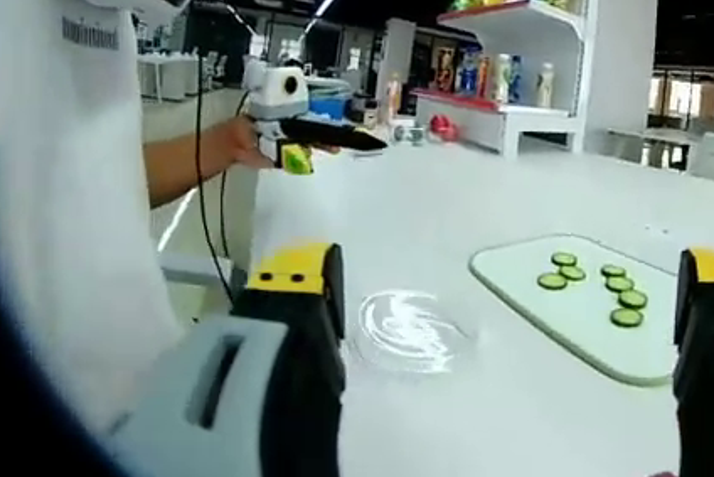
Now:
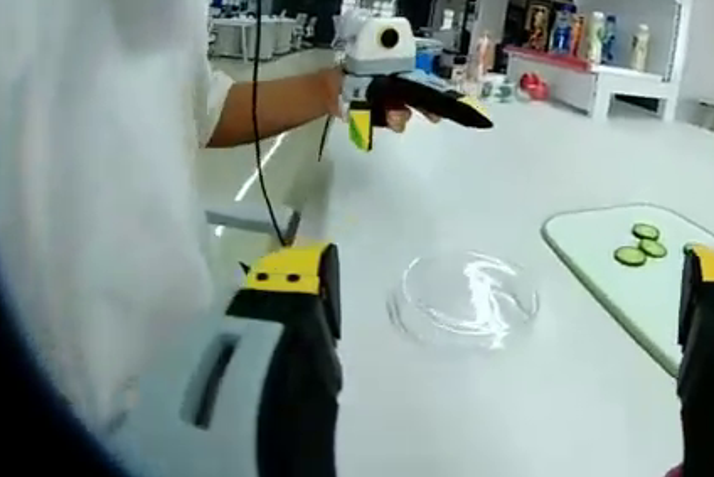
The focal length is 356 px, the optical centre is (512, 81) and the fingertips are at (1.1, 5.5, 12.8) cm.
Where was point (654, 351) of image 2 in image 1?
[600, 366]
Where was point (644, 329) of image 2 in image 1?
[582, 346]
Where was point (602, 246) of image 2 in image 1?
[525, 275]
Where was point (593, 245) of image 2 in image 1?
[518, 274]
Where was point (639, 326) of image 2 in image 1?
[576, 343]
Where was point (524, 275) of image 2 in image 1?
[460, 305]
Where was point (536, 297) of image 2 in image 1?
[475, 323]
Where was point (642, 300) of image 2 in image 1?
[571, 320]
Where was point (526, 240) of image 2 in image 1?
[455, 275]
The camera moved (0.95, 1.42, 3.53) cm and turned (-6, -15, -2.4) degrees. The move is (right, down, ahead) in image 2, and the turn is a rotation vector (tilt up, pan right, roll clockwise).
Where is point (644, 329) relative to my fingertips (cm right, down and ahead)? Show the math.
Same point in image 1: (582, 346)
Lens distortion: too large to triangulate
Depth by eye ≈ 20.4 cm
Right of the camera ≈ 9.8 cm
Down from the camera ≈ 18.5 cm
Offset = (right, down, depth) - fingertips = (9.8, 18.5, 20.4) - (1.1, 5.5, 12.8) = (8.7, 13.0, 7.6) cm
If I closed now, would that point be between the fingertips? no
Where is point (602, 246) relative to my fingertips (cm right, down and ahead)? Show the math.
Same point in image 1: (525, 275)
Lens distortion: too large to triangulate
Depth by eye ≈ 32.6 cm
Right of the camera ≈ 9.1 cm
Down from the camera ≈ 16.8 cm
Offset = (right, down, depth) - fingertips = (9.1, 16.8, 32.6) - (1.1, 5.5, 12.8) = (8.0, 11.3, 19.8) cm
If I closed now, would that point be between the fingertips? no
